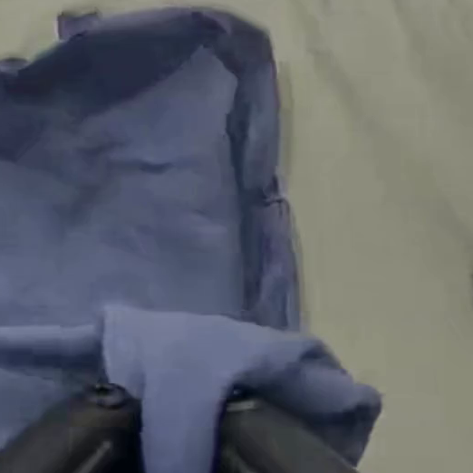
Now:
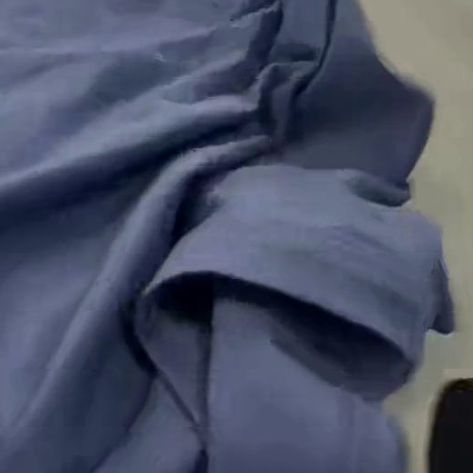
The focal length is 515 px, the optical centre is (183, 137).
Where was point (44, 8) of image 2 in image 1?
out of view
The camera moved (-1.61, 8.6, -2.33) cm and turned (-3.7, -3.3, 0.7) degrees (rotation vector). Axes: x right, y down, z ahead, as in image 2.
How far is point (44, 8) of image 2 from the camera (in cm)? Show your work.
In image 1: out of view, so can't triangulate
Estimated depth ≈ 22.4 cm
